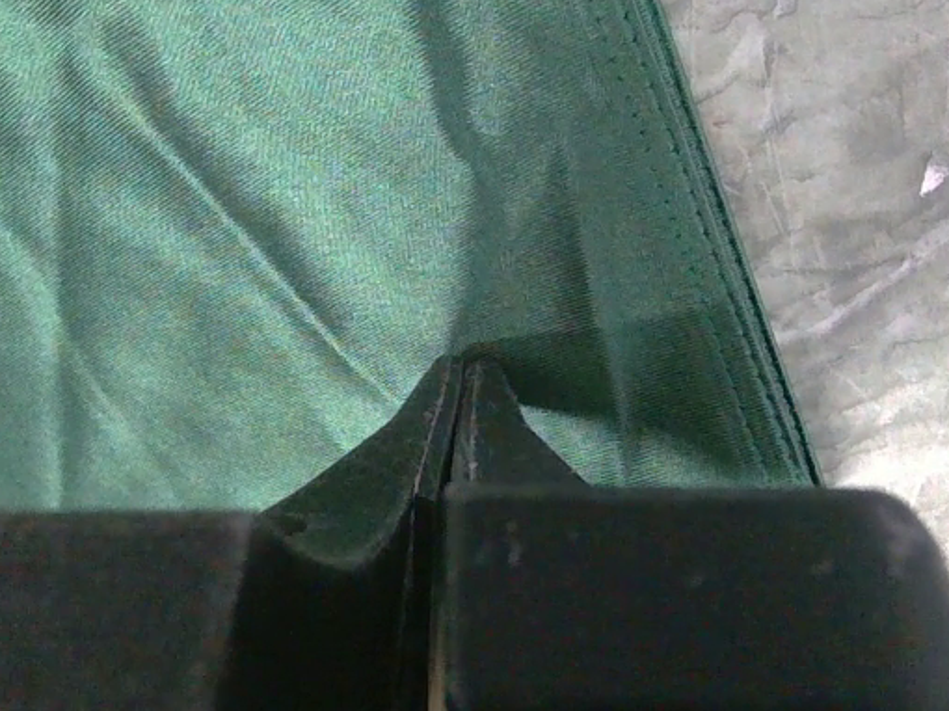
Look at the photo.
Determine whether the gripper is lined up with the napkin at <162, 168> to a tolerance of 3 cm.
no

please estimate depth for the napkin at <162, 168>
Round it. Answer in a sentence.
The napkin at <162, 168> sits 15 cm from the camera.

